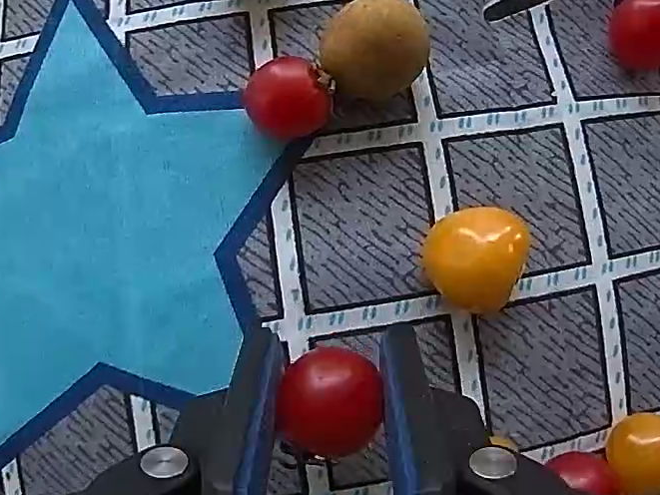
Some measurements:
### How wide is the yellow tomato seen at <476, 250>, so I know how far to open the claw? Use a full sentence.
A gripper closing on the yellow tomato seen at <476, 250> needs an opening of about 0.9 inches.

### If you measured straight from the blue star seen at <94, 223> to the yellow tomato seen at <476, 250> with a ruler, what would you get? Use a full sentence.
Taking depth into account, the blue star seen at <94, 223> and the yellow tomato seen at <476, 250> are 3.7 inches apart.

